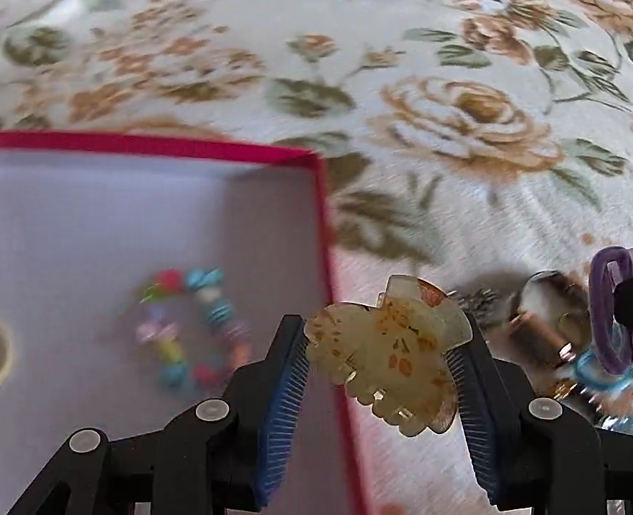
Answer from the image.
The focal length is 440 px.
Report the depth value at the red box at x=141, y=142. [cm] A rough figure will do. Approximately 22 cm.
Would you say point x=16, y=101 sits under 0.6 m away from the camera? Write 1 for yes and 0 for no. 1
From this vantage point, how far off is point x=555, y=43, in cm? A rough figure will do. Approximately 41 cm.
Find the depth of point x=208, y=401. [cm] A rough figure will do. Approximately 9 cm.
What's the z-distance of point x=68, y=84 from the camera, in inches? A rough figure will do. Approximately 11 in.
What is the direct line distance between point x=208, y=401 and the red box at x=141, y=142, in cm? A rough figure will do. Approximately 18 cm.
